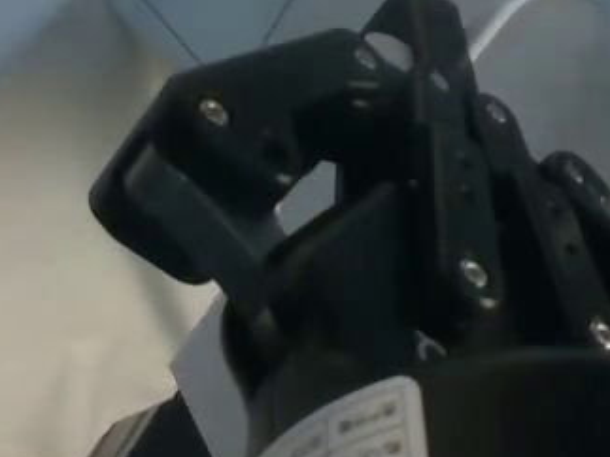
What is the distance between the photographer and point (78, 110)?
0.63 meters

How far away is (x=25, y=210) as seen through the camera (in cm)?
67.7

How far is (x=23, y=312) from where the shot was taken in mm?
774

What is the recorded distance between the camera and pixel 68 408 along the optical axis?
3.049ft

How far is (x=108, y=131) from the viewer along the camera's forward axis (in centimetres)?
66.5

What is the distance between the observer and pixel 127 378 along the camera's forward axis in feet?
3.20

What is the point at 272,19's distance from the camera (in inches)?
19.81

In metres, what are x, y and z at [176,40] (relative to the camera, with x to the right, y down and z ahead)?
(-0.061, -0.090, 0.545)

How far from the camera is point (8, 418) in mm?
885

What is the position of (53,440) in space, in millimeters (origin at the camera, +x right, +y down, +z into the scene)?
(-208, 176, 952)

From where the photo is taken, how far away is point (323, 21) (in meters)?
0.48

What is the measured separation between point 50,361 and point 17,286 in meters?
0.13

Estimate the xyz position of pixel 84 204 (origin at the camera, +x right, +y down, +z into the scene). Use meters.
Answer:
(-0.139, -0.015, 0.714)

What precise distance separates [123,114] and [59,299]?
18.6 centimetres
